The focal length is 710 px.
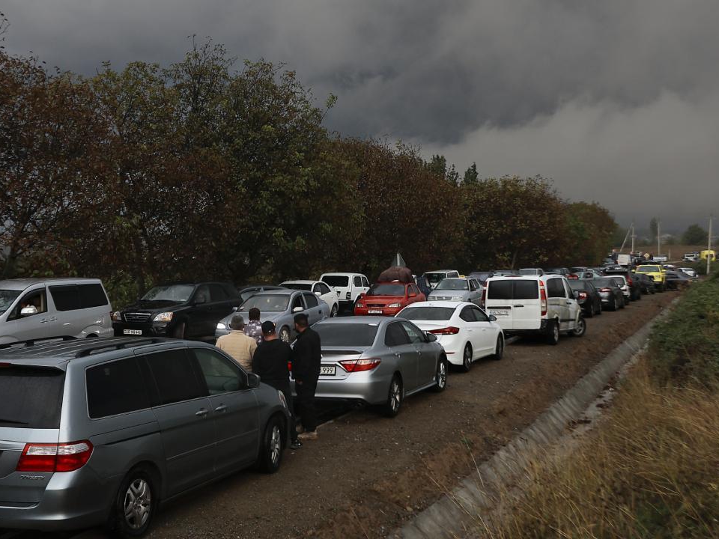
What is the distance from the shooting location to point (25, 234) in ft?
63.8

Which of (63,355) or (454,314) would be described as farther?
(454,314)

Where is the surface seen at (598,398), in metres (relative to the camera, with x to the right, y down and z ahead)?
(5.02, 2.72, 14.95)

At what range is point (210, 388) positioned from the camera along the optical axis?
6.98m

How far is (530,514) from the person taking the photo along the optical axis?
17.8 ft

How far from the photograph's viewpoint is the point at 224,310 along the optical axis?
69.1 ft

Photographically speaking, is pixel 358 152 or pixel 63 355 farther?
pixel 358 152

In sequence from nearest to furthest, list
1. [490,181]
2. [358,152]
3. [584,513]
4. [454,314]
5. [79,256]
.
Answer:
[584,513] → [454,314] → [79,256] → [358,152] → [490,181]

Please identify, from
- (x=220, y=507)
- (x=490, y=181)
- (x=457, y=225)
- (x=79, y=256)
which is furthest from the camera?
(x=490, y=181)

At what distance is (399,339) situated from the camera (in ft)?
37.8

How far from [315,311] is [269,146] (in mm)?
11698

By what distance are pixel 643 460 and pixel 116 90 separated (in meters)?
22.9

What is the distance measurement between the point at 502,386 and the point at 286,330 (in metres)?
6.40

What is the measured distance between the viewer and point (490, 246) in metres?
63.9

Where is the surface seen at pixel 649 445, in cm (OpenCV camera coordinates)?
(289, 175, 707)

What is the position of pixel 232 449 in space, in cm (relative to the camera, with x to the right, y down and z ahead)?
(-126, 179, 709)

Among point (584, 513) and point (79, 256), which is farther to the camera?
point (79, 256)

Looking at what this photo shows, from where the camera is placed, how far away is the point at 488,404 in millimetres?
12044

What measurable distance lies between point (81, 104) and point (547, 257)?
169 ft

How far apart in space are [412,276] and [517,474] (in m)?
25.1

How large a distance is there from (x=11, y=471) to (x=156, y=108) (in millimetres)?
23043

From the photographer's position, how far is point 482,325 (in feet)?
53.9

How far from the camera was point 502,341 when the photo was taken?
57.6ft
